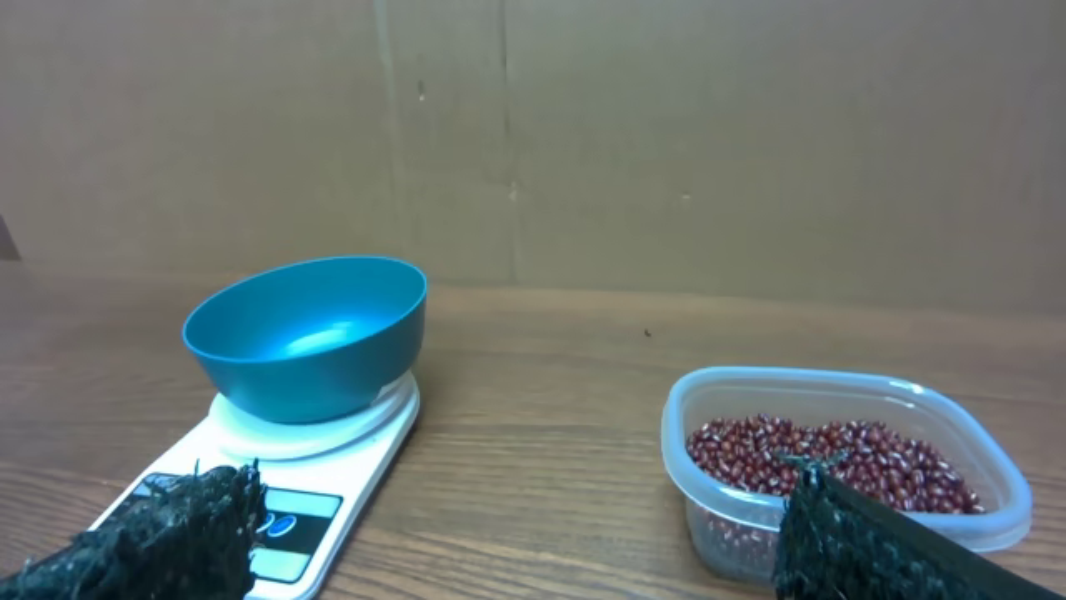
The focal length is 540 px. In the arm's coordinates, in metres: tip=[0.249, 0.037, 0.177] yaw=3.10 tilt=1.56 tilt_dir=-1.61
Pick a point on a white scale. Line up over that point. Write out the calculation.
White scale: at (323, 459)
Going straight down, the gripper lands: below the image
Offset right in the image ≈ -0.140 m
Offset up in the image ≈ 0.201 m
Image right, in the arm's axes = (cos(yaw), sin(yaw)) = (cos(3.10), sin(3.10)) = (-0.999, 0.042)
Image up, in the arm's axes = (-sin(yaw), cos(yaw)) = (-0.042, -0.999)
Move = offset right × image right + offset up × image up = -0.140 × (-0.999, 0.042) + 0.201 × (-0.042, -0.999) = (0.131, -0.207) m
Goal = tip + move = (0.249, 0.037) + (0.131, -0.207) = (0.380, -0.170) m
Distance to move = √(0.131² + (-0.207)²) = 0.245 m
Lined up before the move (within 0.02 m)? 0.245 ≥ 0.02, so no
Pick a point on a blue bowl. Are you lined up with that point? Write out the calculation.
Blue bowl: at (305, 335)
Going straight down, the gripper lands: below the image
Offset right in the image ≈ -0.195 m
Offset up in the image ≈ 0.323 m
Image right, in the arm's axes = (cos(yaw), sin(yaw)) = (cos(3.10), sin(3.10)) = (-0.999, 0.042)
Image up, in the arm's axes = (-sin(yaw), cos(yaw)) = (-0.042, -0.999)
Move = offset right × image right + offset up × image up = -0.195 × (-0.999, 0.042) + 0.323 × (-0.042, -0.999) = (0.181, -0.331) m
Goal = tip + move = (0.249, 0.037) + (0.181, -0.331) = (0.430, -0.294) m
Distance to move = √(0.181² + (-0.331)²) = 0.377 m
Lined up (within 0.02 m)? 0.377 ≥ 0.02, so no
